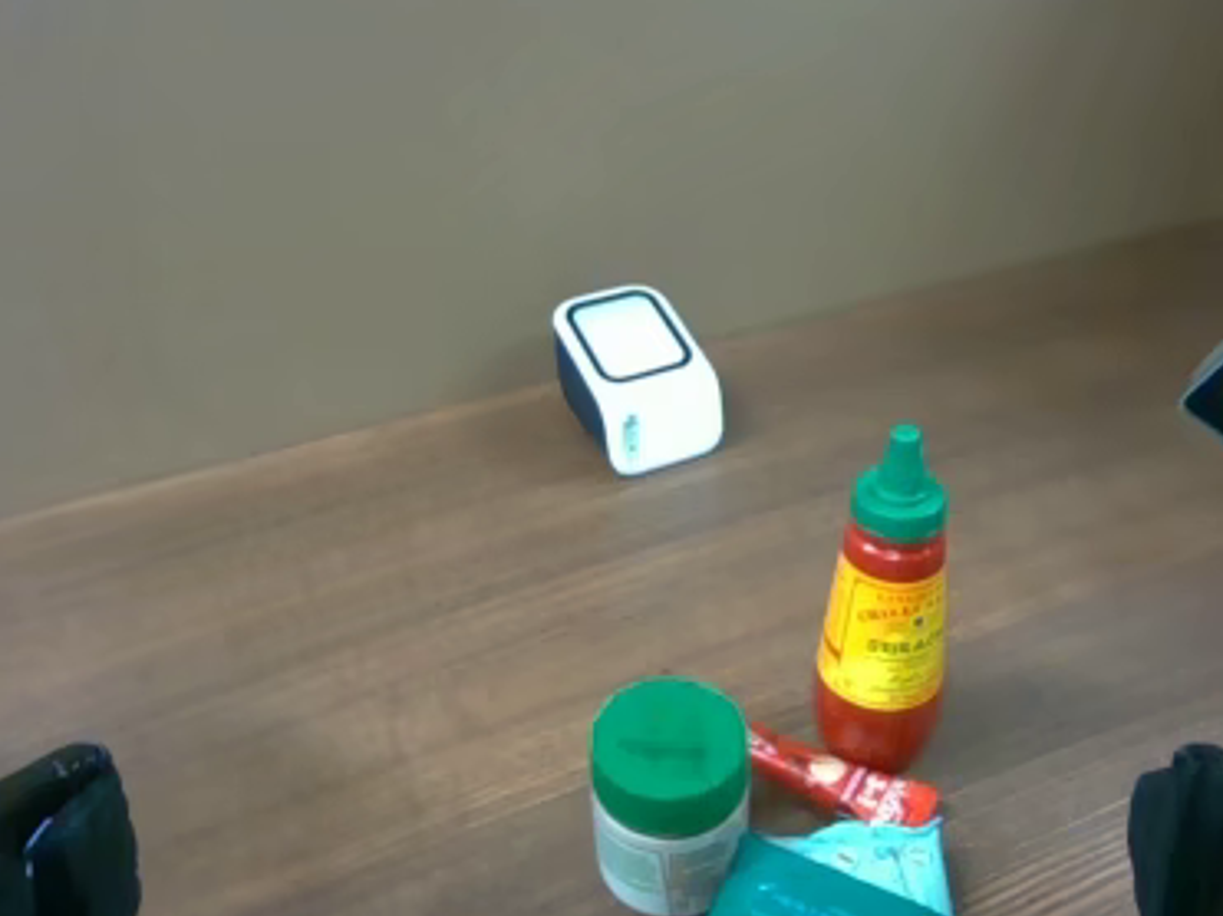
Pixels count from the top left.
[request] Give me the width of the bottle at (885, 627), please. (in centimetres) Number only.
[reply] 4.9
